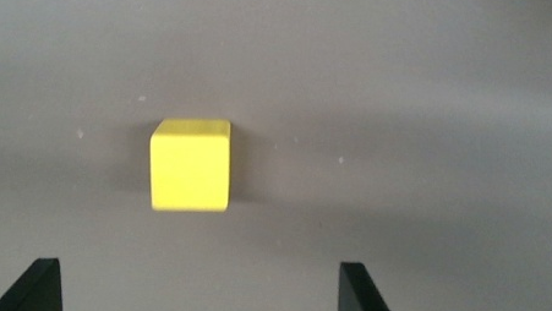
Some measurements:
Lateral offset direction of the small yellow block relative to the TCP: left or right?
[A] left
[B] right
A
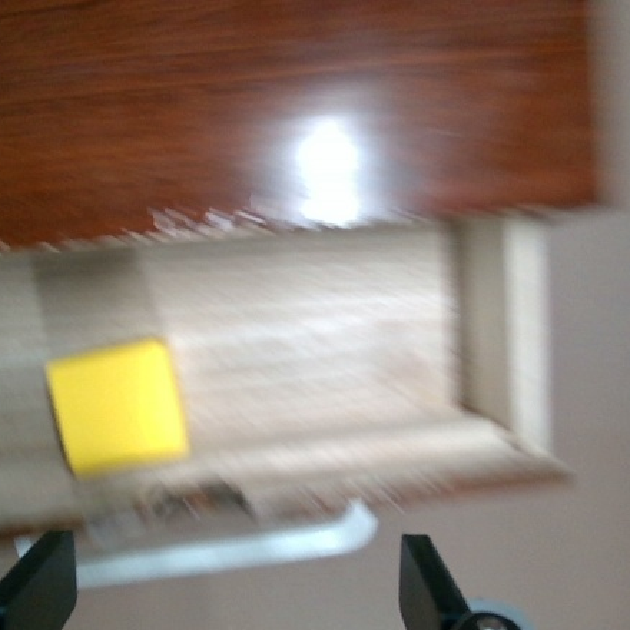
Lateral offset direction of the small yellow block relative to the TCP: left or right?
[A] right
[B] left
B
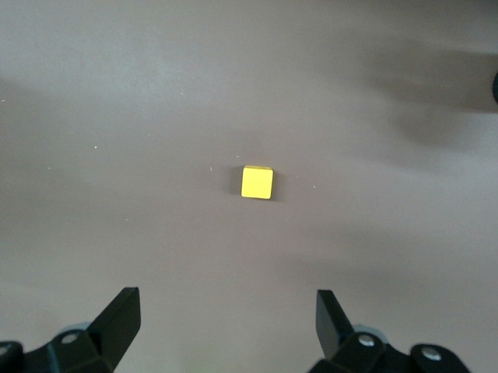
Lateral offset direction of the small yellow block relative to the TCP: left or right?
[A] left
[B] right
B
